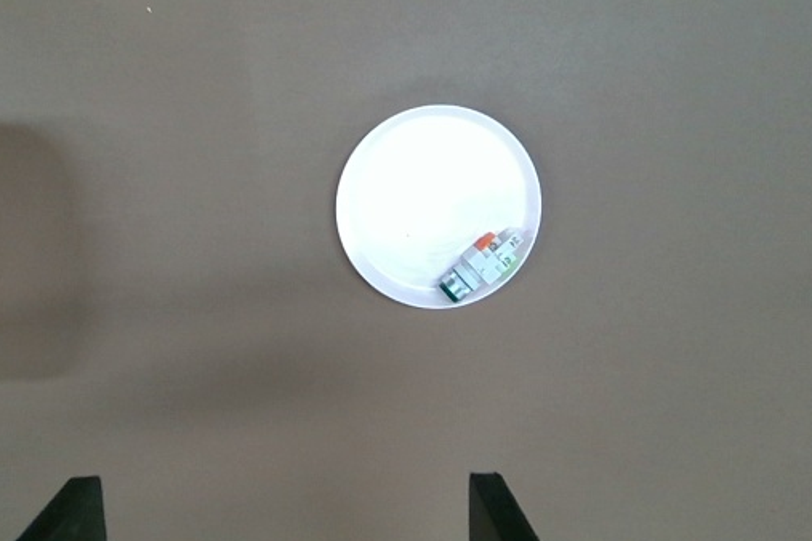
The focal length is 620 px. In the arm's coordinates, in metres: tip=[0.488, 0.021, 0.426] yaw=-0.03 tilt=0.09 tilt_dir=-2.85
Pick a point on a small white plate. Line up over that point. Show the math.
Small white plate: at (439, 176)
Going straight down, the gripper lands at: (351, 257)
Gap right in the image ≈ 0.081 m
Gap up in the image ≈ 0.074 m
Image right, in the arm's axes = (cos(yaw), sin(yaw)) = (cos(-0.03), sin(-0.03)) = (1.000, -0.030)
Image up, in the arm's axes = (-sin(yaw), cos(yaw)) = (0.030, 1.000)
Move = gap right × image right + gap up × image up = 0.081 × (1.000, -0.030) + 0.074 × (0.030, 1.000) = (0.083, 0.072) m
Goal = tip + move = (0.488, 0.021) + (0.083, 0.072) = (0.571, 0.093) m
Distance to move = √(0.083² + 0.072²) = 0.110 m
Lined up before the move (within 0.02 m)? 0.110 ≥ 0.02, so no
